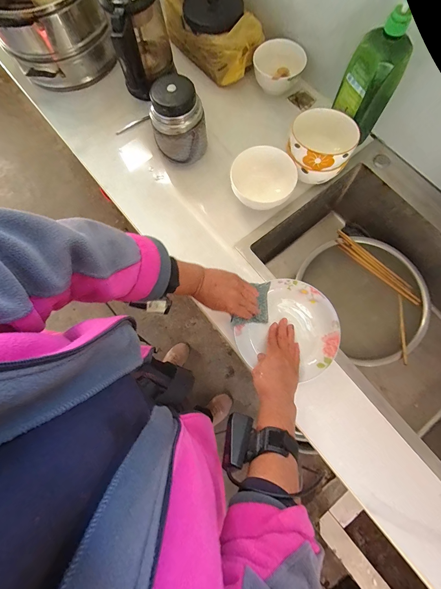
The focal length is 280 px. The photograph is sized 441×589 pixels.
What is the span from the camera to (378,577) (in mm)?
987

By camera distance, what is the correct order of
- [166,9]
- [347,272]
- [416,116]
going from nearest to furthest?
[416,116] < [166,9] < [347,272]

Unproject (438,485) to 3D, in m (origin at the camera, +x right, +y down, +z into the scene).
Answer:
(0.378, 0.330, 0.481)

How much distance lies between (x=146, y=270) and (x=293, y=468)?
317mm

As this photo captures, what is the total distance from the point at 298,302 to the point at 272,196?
0.239 meters

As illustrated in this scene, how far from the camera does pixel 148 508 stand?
178 mm

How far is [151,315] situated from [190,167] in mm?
842

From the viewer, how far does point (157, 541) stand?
0.159 meters

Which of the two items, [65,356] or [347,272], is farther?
[347,272]

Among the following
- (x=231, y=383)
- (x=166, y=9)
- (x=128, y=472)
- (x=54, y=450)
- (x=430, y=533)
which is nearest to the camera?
(x=54, y=450)

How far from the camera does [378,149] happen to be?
65.6cm

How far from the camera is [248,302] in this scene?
532mm

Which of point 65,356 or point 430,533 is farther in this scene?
point 430,533

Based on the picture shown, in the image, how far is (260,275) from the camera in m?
0.606

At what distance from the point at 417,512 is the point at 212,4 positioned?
109.6 centimetres

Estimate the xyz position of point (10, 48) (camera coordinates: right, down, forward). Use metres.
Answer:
(-0.486, -0.568, 0.642)

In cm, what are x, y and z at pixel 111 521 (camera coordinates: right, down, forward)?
(-6.7, 13.9, 17.1)

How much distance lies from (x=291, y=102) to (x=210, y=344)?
3.184ft

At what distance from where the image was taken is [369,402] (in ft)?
1.726

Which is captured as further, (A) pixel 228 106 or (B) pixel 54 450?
(A) pixel 228 106

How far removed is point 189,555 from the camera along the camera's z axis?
0.186 meters

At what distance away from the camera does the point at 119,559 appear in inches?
5.87

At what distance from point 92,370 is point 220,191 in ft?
1.723
